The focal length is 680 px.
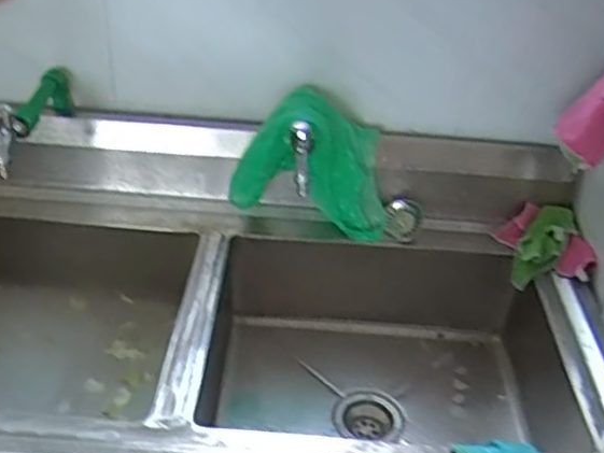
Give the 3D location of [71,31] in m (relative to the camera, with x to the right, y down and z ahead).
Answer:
(-0.352, -0.298, 1.046)

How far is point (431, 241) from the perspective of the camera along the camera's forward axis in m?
1.123

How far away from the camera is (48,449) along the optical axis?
752 millimetres

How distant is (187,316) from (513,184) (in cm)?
56.8

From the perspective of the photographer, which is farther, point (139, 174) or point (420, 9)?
point (139, 174)

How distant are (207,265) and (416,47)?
0.477m

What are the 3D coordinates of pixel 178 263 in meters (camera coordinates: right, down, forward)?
(-0.207, 0.061, 1.136)

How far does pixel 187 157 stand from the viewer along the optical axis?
113.7 centimetres

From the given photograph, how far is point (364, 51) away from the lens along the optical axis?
113.0 centimetres

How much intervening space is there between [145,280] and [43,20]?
1.444 feet

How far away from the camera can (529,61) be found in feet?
3.390

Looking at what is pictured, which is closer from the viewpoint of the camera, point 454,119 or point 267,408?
point 267,408

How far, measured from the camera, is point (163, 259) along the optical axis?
1.135 m

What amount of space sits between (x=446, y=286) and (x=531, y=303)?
14.3 cm

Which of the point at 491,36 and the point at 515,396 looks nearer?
the point at 491,36

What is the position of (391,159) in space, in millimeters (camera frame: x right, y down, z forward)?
(144, -107, 1103)

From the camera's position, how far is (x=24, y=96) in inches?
43.43

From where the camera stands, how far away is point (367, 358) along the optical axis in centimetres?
116.9

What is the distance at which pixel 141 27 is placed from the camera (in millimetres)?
1059

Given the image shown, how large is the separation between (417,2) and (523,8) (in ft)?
0.508

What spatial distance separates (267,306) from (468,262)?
351 mm
